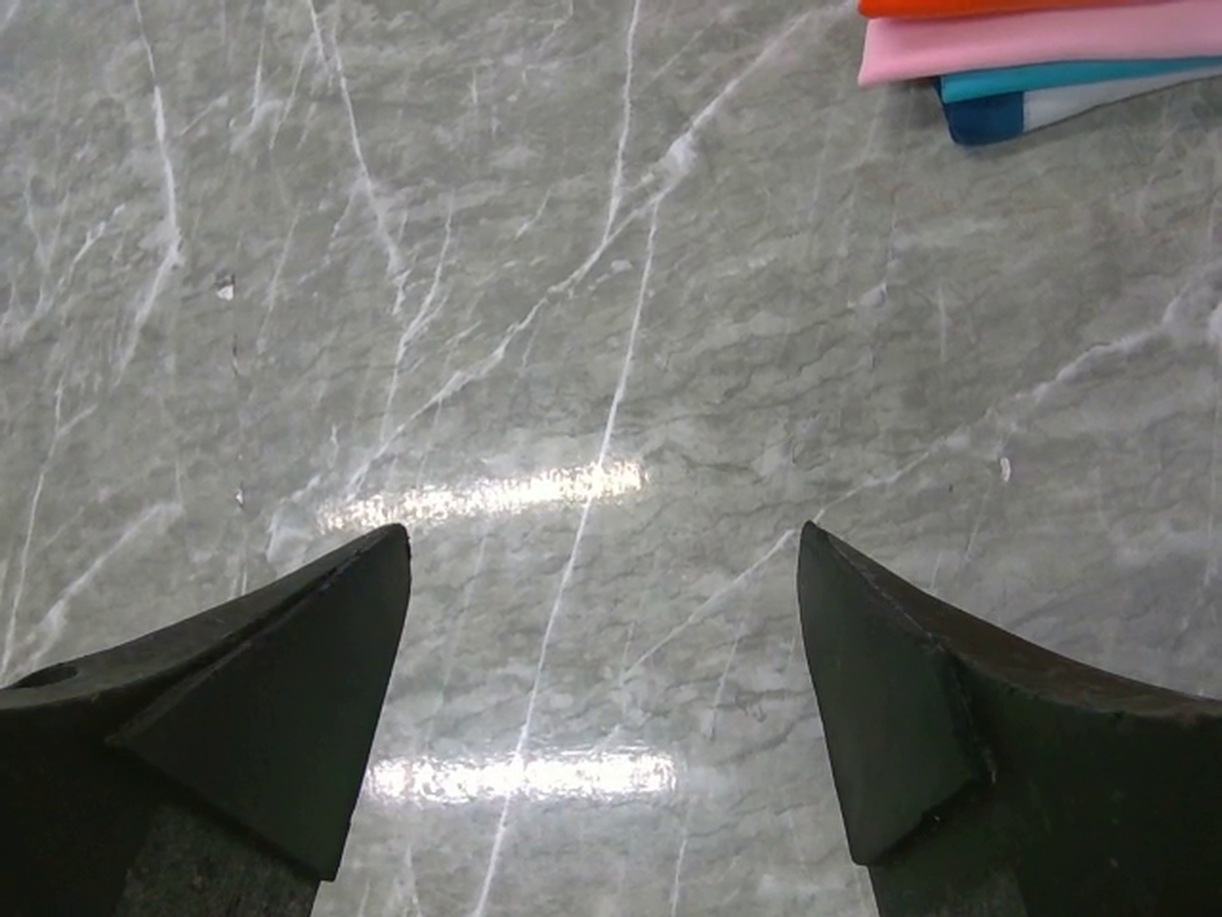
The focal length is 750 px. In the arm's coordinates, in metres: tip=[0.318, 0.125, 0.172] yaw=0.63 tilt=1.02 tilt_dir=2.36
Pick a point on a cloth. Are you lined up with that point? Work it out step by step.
Cloth: pixel (905, 48)
Spot straight below the gripper: (717, 549)
Error right in the picture ≈ 0.077 m
Error up in the picture ≈ 0.174 m
Picture right, in the arm's axes = (cos(yaw), sin(yaw)) = (cos(0.63), sin(0.63)) = (0.808, 0.589)
Picture up, in the arm's axes = (-sin(yaw), cos(yaw)) = (-0.589, 0.808)
Move = error right × picture right + error up × picture up = 0.077 × (0.808, 0.589) + 0.174 × (-0.589, 0.808) = (-0.040, 0.186) m
Target = tip + move = (0.318, 0.125) + (-0.040, 0.186) = (0.278, 0.311) m
Distance to move = √((-0.040)² + 0.186²) = 0.190 m
Lined up (within 0.02 m)? 0.190 ≥ 0.02, so no
